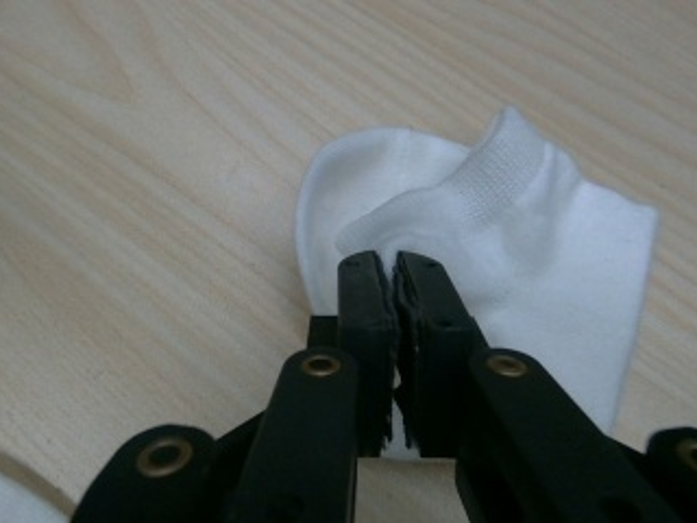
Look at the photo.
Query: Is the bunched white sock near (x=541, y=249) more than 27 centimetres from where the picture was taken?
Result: no
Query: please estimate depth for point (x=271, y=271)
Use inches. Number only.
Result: 5.2
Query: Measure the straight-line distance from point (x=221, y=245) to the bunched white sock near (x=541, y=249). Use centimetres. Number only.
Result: 8.6
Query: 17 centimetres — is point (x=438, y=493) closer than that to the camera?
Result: yes
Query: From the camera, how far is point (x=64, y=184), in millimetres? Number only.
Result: 134
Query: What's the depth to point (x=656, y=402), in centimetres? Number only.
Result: 13.2
